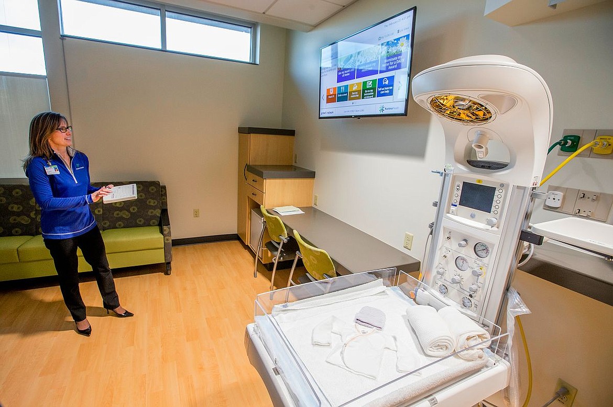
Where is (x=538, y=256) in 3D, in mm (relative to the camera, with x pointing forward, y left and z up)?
(1139, -888, -204)

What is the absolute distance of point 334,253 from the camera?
6.31 feet

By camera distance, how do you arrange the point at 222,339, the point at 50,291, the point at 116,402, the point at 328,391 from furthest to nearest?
the point at 50,291
the point at 222,339
the point at 116,402
the point at 328,391

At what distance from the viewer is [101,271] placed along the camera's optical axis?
2137 millimetres

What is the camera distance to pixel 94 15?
299 cm

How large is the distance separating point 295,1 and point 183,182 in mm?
2281

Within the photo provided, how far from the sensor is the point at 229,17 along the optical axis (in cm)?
345

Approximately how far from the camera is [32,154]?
175cm

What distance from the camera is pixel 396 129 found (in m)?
2.06

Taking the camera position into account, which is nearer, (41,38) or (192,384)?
(192,384)

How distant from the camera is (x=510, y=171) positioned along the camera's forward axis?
3.29 feet

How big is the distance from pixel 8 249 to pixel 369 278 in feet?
9.70

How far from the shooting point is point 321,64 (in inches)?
107

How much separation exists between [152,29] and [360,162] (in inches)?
108

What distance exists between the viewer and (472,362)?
875 millimetres

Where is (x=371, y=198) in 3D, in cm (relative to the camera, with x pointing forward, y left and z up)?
(232, -51, 4)

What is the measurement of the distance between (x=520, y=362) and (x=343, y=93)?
6.72ft

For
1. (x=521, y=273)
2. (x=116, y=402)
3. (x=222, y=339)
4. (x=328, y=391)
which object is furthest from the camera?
(x=222, y=339)

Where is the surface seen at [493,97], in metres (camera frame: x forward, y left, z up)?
(0.90, -0.57, 0.32)

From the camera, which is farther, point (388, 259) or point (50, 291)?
point (50, 291)

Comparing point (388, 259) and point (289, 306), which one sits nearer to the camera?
point (289, 306)

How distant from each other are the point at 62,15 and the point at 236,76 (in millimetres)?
1691

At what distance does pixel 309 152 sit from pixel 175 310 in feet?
6.53
